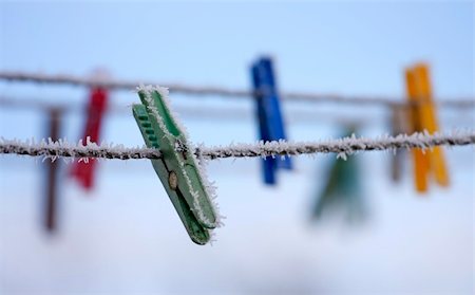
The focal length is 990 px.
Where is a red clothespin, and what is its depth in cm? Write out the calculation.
Location: (92, 134)
Endpoints: (82, 186), (99, 87)
Apparent size = √((99 - 82)² + (186 - 87)²) = 100 px
True size ≈ 6.7 cm
Distance = focal length × true size / apparent size = 990 × 6.7 / 100 = 66.3 cm
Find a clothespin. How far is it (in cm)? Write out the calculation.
Location: (176, 164)
Endpoints: (144, 87), (208, 240)
Apparent size = √((208 - 144)² + (240 - 87)²) = 166 px
True size ≈ 6.7 cm
Distance = focal length × true size / apparent size = 990 × 6.7 / 166 = 40.0 cm
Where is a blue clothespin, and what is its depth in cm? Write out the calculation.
Location: (268, 114)
Endpoints: (262, 57), (274, 183)
Apparent size = √((274 - 262)² + (183 - 57)²) = 127 px
True size ≈ 7.4 cm
Distance = focal length × true size / apparent size = 990 × 7.4 / 127 = 57.7 cm
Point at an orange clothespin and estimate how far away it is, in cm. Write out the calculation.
Location: (424, 124)
Endpoints: (417, 63), (426, 189)
Apparent size = √((426 - 417)² + (189 - 63)²) = 126 px
True size ≈ 8.1 cm
Distance = focal length × true size / apparent size = 990 × 8.1 / 126 = 63.6 cm
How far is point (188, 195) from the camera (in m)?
0.399
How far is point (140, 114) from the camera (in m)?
0.401
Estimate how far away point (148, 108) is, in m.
0.398
